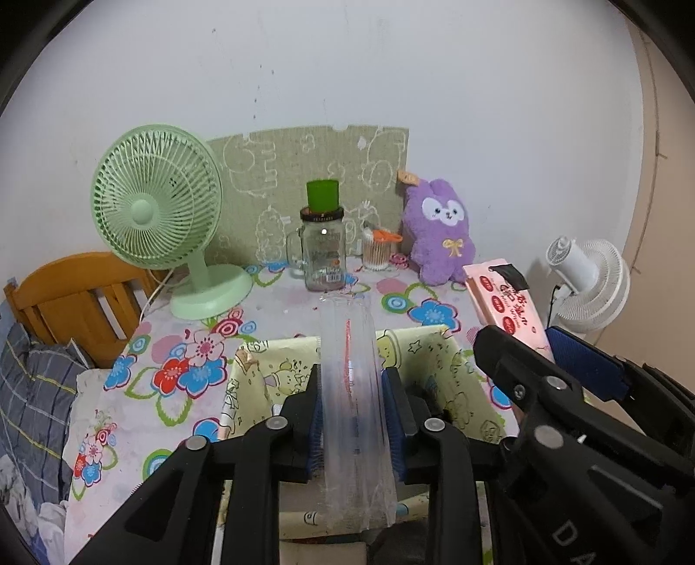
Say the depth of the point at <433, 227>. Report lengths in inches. 18.0
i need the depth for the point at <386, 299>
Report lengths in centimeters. 44.5
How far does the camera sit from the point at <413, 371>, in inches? 10.1
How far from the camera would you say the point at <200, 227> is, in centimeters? 30.9
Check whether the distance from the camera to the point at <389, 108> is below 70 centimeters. Yes
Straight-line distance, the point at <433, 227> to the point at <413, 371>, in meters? 0.301
